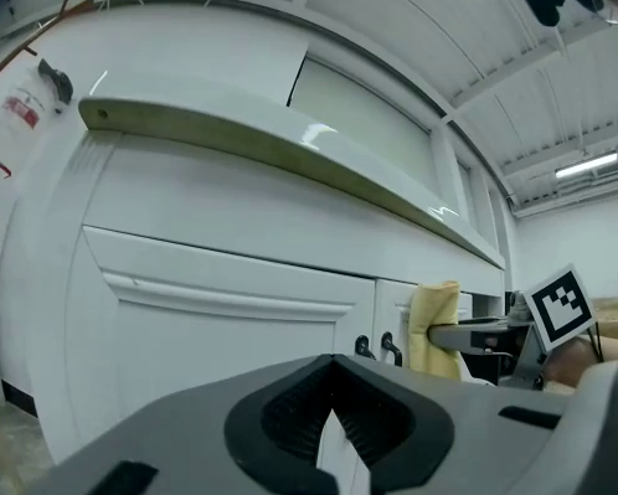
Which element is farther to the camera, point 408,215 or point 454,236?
point 454,236

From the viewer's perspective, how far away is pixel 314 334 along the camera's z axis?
0.167 meters

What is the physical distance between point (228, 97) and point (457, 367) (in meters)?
0.385

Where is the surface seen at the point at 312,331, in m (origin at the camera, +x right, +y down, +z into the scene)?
(0.002, 0.080, 0.166)

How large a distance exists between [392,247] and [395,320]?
94 millimetres

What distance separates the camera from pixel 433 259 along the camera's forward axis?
10.33 inches

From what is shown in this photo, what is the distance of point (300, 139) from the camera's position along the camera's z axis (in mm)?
159

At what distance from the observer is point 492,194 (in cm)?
243.3

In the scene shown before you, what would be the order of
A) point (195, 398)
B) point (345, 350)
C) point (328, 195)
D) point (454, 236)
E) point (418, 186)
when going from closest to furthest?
1. point (195, 398)
2. point (345, 350)
3. point (328, 195)
4. point (418, 186)
5. point (454, 236)

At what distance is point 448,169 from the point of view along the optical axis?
1557 mm

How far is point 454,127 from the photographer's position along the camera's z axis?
1823 mm

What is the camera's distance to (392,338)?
0.199 m

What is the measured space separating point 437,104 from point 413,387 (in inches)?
110.17

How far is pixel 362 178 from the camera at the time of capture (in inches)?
7.40

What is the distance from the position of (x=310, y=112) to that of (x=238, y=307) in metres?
1.329

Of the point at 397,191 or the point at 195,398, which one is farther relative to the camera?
the point at 397,191

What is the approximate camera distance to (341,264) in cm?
19.0

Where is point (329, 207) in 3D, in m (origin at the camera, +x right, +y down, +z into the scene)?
(0.021, -0.043, 0.197)

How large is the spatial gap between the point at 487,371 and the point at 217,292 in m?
0.322

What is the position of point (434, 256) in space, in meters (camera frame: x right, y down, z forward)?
(0.205, 0.012, 0.266)

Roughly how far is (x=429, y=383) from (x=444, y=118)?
284.7cm

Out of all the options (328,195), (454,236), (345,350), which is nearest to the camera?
(345,350)

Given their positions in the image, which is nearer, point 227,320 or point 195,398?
point 195,398
